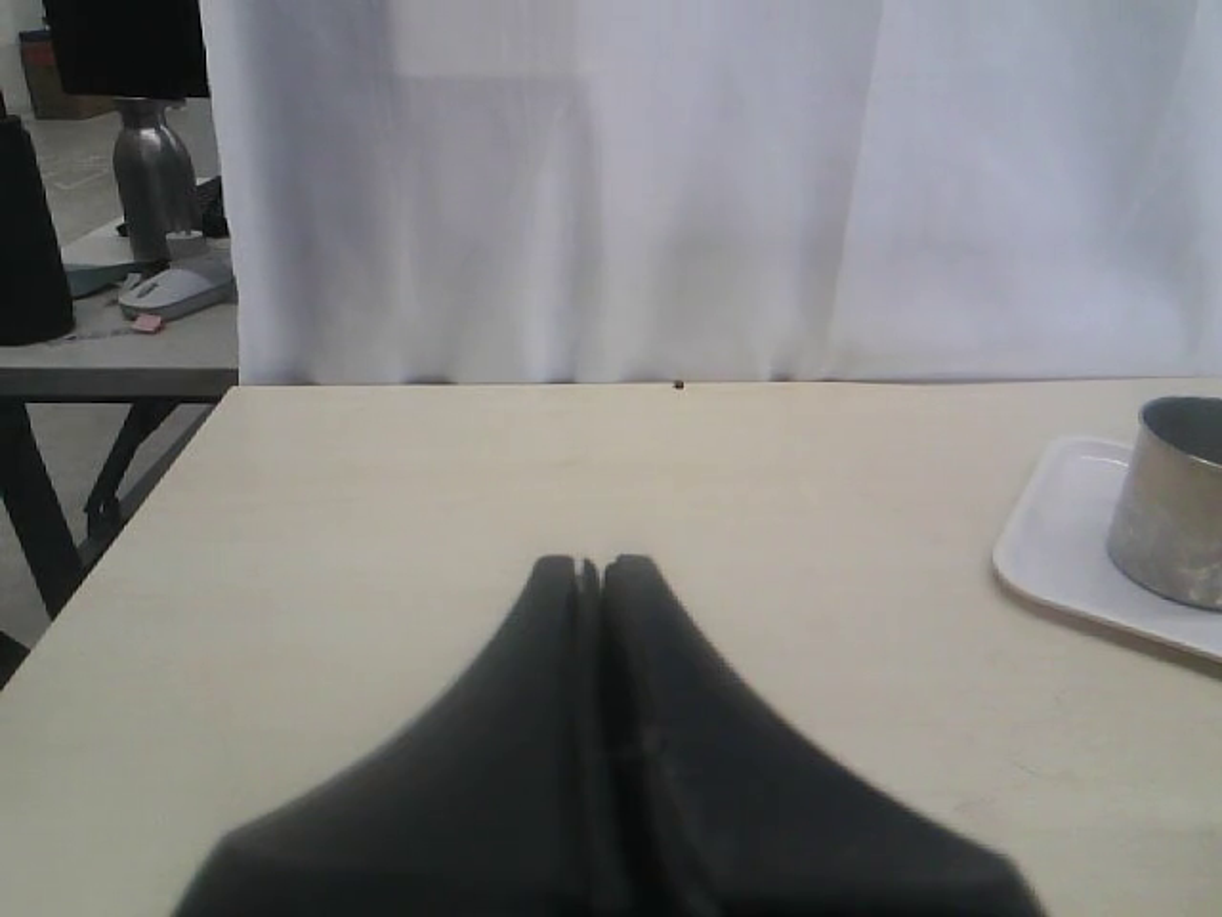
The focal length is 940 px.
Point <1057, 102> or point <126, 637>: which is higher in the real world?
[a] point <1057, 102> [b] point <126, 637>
[a] point <1057, 102>
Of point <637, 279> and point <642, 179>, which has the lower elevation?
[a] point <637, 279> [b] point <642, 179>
[a] point <637, 279>
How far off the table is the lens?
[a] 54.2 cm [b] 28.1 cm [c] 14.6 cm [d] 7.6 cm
[b] 28.1 cm
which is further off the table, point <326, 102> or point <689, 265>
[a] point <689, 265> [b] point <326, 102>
[b] point <326, 102>
